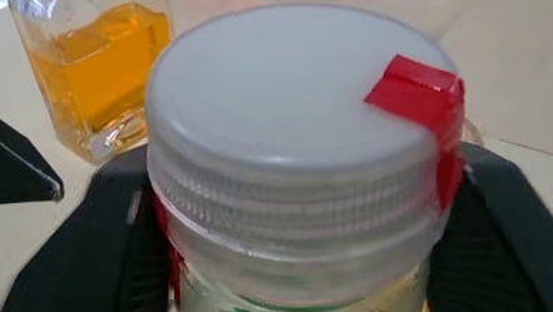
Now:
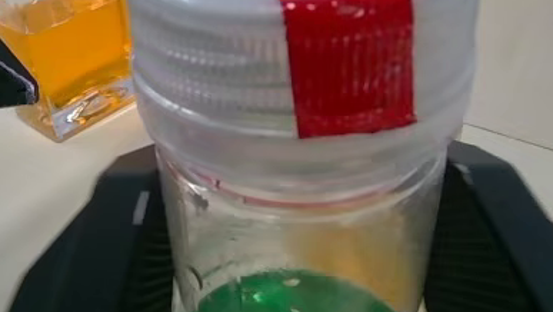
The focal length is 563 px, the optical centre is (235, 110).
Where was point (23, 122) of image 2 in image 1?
[62, 144]
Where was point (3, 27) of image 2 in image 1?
[41, 59]
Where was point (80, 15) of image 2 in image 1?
[114, 42]
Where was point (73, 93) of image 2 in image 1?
[110, 117]
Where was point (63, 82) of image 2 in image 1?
[100, 105]
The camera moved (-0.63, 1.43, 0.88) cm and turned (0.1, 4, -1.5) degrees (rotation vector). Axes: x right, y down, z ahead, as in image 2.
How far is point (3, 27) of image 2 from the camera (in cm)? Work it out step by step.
In image 1: (41, 59)
Lens distortion: small
With the camera's turn undone = (41, 59) rotated by (-0.1, -4, 1.5) degrees = (-3, 53)
Disparity in y = 53 - 27 = 26 px
Pixels from centre = 53 - 110 = -57 px
Depth = (focal length · move down - pixels from centre · move ahead) / disparity = (563 · 1.43 - (-57) · 0.88) / 26 = (805.09 - (-50.16)) / 26 = 855.25 / 26 = 32.9 cm
